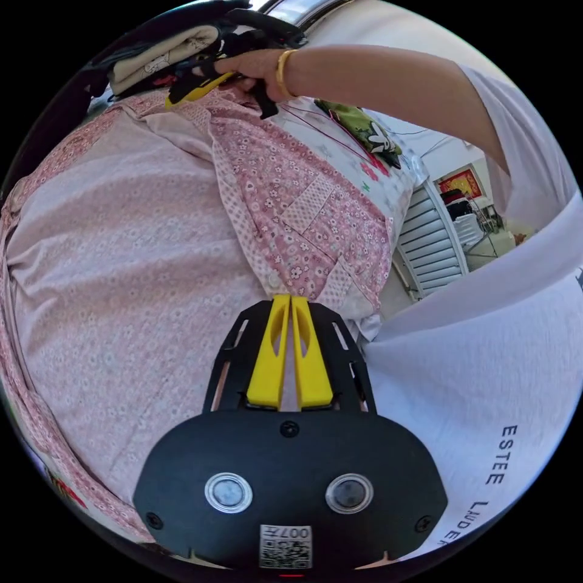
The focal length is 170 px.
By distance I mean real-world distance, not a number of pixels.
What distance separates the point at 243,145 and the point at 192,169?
8.9cm

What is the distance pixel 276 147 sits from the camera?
8.64 inches

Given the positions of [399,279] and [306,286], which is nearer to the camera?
[306,286]

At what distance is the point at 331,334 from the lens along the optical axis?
0.298 feet

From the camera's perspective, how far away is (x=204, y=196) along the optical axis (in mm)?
156

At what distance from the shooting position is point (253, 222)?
0.583 ft

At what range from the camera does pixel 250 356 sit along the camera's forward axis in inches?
3.02

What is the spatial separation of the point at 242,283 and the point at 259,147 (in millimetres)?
216

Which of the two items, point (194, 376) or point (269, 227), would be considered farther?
point (269, 227)

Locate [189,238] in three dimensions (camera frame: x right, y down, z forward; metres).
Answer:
(-0.103, -0.057, 0.145)

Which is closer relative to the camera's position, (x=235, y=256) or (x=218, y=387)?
(x=218, y=387)

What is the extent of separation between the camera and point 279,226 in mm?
194

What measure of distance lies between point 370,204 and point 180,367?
41.1 cm

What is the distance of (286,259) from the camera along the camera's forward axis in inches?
7.43

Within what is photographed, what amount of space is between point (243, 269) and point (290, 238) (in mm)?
69

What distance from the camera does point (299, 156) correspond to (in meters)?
0.245

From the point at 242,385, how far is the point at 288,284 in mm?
132

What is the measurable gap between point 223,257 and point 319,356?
133 millimetres

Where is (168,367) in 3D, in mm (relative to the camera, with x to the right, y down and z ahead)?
(-112, 63, 121)

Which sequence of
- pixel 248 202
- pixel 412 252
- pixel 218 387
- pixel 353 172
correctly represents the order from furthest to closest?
1. pixel 412 252
2. pixel 353 172
3. pixel 248 202
4. pixel 218 387

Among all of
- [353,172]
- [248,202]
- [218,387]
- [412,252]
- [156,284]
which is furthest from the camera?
[412,252]

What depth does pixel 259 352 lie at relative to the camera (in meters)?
0.079

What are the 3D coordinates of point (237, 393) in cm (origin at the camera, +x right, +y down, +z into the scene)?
(-2.3, 3.9, 6.1)
